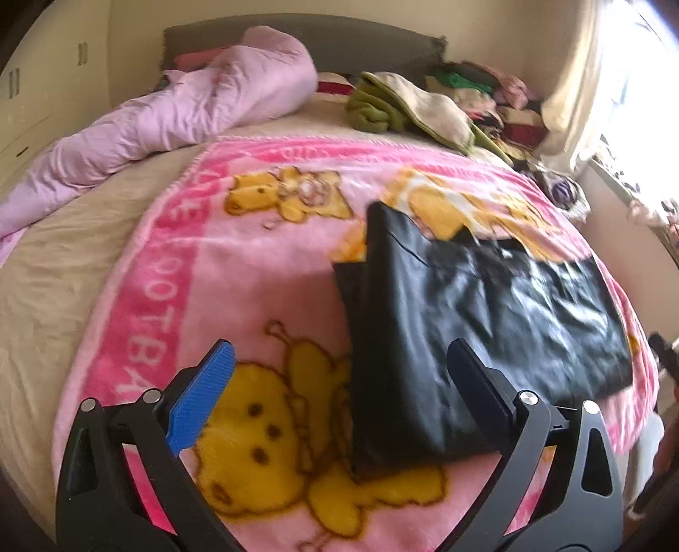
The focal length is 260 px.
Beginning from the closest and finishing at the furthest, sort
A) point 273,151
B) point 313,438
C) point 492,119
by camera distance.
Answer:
1. point 313,438
2. point 273,151
3. point 492,119

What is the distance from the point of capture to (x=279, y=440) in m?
0.17

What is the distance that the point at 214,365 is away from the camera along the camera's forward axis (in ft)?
0.29

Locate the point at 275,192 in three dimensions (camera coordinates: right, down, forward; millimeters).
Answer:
(-101, -123, 399)

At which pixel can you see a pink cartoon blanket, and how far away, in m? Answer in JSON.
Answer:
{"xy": [254, 263], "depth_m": 0.295}

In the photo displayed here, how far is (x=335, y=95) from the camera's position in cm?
131.1

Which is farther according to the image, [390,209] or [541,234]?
[541,234]

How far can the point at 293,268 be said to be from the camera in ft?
0.98

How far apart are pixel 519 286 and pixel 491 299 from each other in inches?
2.31

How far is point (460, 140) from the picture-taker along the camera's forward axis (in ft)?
2.60

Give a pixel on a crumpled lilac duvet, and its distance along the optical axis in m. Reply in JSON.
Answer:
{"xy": [169, 123], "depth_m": 0.493}

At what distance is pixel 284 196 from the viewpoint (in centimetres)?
39.8

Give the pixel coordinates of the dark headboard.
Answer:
(306,38)

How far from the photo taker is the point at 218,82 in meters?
0.60

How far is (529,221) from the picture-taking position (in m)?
0.50

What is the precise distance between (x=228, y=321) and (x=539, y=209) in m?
0.82

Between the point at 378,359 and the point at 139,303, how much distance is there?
26.0cm

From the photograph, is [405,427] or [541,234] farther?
[541,234]

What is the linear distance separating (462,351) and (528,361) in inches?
6.94

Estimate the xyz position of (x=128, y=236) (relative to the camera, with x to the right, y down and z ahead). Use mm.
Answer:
(-337, -54, 316)

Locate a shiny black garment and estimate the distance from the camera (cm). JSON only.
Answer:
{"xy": [467, 322], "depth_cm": 21.8}
